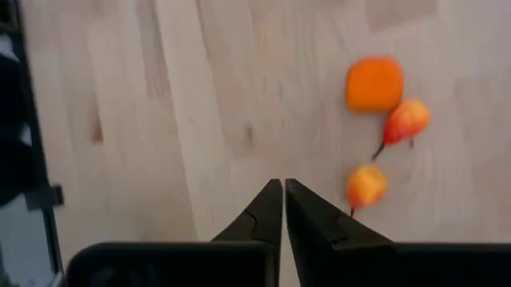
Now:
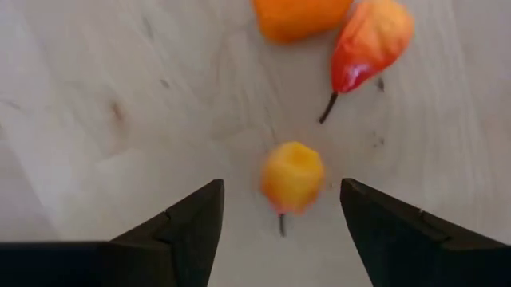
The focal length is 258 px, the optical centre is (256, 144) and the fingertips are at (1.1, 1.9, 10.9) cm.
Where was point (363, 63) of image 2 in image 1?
[402, 131]
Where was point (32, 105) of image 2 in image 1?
[201, 122]
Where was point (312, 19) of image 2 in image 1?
[377, 105]
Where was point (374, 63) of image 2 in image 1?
[408, 132]
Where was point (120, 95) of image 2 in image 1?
[254, 125]
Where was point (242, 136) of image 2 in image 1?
[323, 159]
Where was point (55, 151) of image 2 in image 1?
[206, 150]
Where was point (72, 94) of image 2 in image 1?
[226, 120]
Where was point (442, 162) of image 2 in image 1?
[447, 196]
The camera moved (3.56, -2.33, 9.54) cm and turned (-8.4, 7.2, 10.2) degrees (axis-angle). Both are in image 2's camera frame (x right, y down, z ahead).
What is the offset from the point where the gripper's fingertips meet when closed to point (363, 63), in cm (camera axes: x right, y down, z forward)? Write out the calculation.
Same point in image 1: (402, 131)
Lens distortion: small
Corrected for the turn = (402, 131) rotated by (8.4, -7.2, -10.2) degrees = (357, 72)
Parallax in y = 72 - 63 = 9 px, too small to triangulate
Depth by eye ~ 9.8 cm
Right of the camera = (x - centre x) * depth / focal length = (363 - 256) * 9.8 / 258 = 4.1 cm
Down from the camera = (y - centre y) * depth / focal length = (63 - 144) * 9.8 / 258 = -3.1 cm
Offset = (right, down, depth) - fingertips = (4.1, -3.1, 9.8) - (1.1, 1.9, 10.9) = (3.0, -5.0, -1.1) cm
Is that point where the fingertips would close? no
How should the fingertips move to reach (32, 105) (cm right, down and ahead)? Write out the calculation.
Same point in image 1: (201, 122)
Lens distortion: small
Corrected for the turn = (201, 122) rotated by (8.4, -7.2, -10.2) degrees = (158, 96)
Parallax in x = 158 - 32 = 126 px
Pixels from centre = 158 - 256 = -98 px
Depth = (focal length * move right - pixels from centre * move ahead) / parallax = (258 * 3.56 - (-98) * 9.54) / 126 = (918.48 - (-934.92)) / 126 = 1853.4 / 126 = 14.7 cm
Right of the camera ~ -13.0 cm
Down from the camera ~ -2.3 cm
Offset = (right, down, depth) - fingertips = (-13.0, -2.3, 14.7) - (1.1, 1.9, 10.9) = (-14.1, -4.2, 3.8) cm
Is that point where the fingertips would close? no
